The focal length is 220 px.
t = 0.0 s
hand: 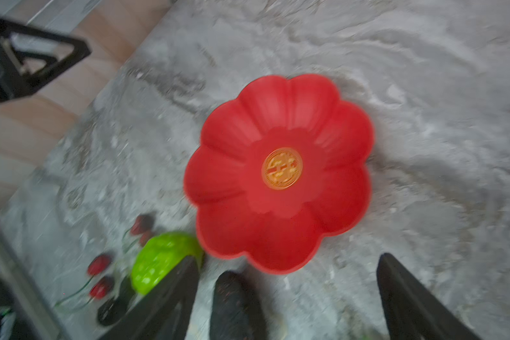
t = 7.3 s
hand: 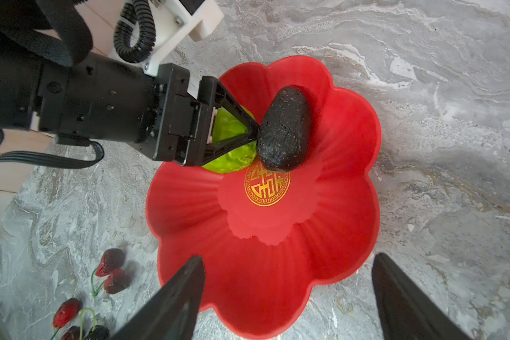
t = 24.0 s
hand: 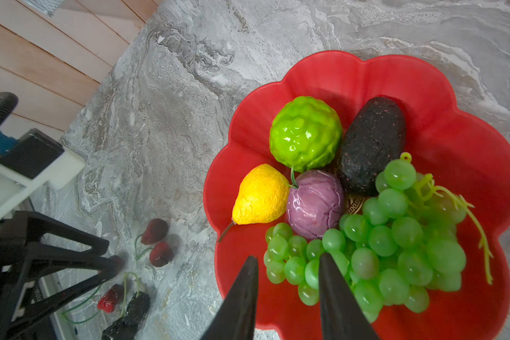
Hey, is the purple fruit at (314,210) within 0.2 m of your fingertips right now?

Yes

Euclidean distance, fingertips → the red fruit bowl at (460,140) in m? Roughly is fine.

~0.17 m

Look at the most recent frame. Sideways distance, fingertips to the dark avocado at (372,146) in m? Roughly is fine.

Right by 0.07 m

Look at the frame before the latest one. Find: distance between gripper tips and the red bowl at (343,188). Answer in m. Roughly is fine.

~0.12 m

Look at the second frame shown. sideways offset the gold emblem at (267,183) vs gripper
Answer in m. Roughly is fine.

Left by 0.02 m

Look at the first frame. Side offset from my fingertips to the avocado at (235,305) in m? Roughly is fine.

Left by 0.05 m

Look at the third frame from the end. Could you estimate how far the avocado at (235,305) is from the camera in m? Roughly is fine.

~0.23 m

